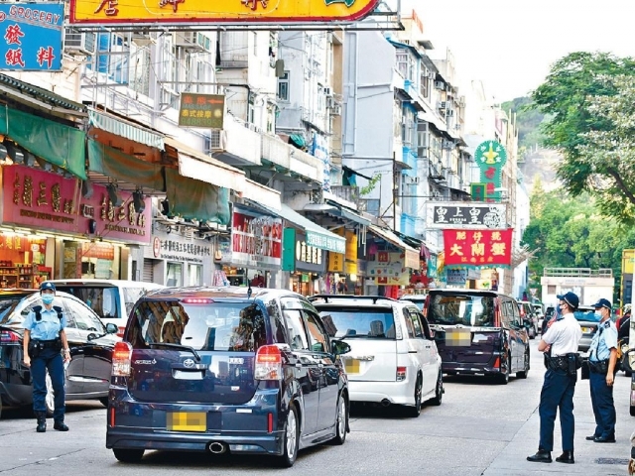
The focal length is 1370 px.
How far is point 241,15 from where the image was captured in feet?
67.8

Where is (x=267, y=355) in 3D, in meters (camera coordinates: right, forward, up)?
(-0.44, 11.95, -1.03)

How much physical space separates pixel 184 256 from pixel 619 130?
15.8m

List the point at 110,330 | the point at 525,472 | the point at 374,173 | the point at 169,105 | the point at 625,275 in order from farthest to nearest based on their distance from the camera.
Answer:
1. the point at 374,173
2. the point at 625,275
3. the point at 169,105
4. the point at 110,330
5. the point at 525,472

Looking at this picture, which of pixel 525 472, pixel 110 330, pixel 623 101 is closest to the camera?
pixel 525 472

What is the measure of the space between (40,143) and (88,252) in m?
8.27

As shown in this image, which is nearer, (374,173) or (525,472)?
(525,472)

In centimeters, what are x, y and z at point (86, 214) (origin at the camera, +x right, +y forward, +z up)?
(-475, 2814, 48)

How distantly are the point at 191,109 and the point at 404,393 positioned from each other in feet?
39.9

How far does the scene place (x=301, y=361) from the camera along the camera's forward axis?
12.8m

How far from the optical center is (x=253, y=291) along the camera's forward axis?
1252 cm

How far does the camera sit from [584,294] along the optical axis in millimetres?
79062

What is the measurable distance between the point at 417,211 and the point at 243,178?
148 feet

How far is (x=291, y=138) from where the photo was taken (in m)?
44.8

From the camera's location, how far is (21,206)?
78.9 ft

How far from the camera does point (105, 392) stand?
60.7 ft

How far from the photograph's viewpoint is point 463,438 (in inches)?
637

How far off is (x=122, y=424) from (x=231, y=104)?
2718 cm

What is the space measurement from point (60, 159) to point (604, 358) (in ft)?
32.4

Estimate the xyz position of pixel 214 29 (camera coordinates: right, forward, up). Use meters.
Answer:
(-1.55, 20.56, 3.14)

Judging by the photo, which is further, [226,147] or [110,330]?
[226,147]

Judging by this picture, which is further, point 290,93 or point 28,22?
point 290,93

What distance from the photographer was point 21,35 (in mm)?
19781
